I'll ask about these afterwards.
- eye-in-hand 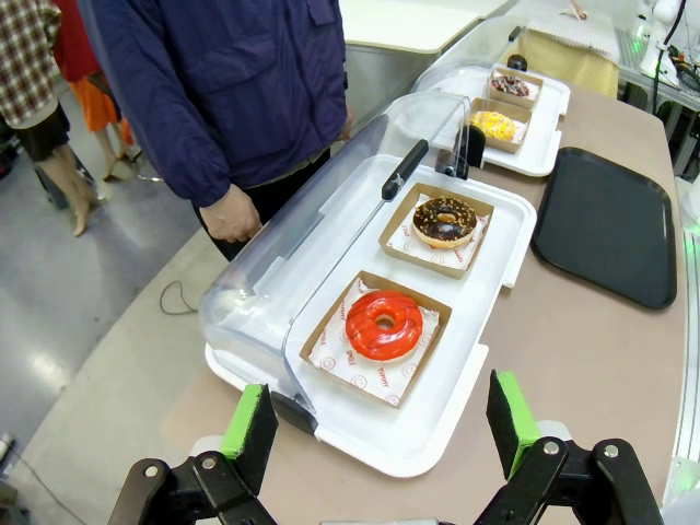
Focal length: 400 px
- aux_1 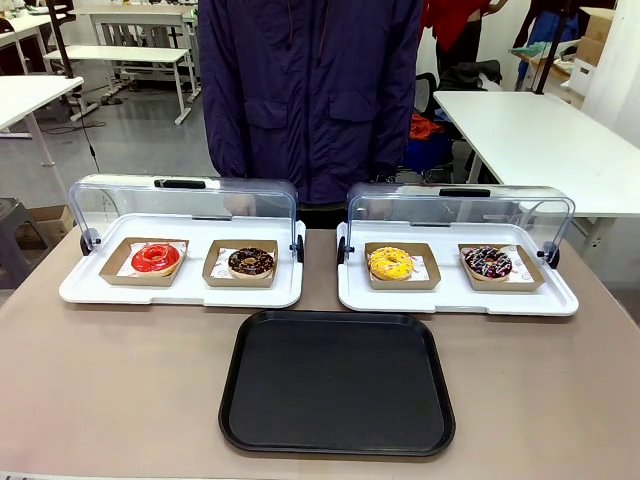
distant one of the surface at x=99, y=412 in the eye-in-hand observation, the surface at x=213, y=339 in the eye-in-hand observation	The surface at x=99, y=412 in the eye-in-hand observation
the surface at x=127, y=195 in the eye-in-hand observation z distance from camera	2.255m
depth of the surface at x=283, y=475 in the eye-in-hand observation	0.386m
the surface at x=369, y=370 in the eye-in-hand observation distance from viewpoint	0.454m
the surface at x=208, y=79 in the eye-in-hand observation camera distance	0.541m
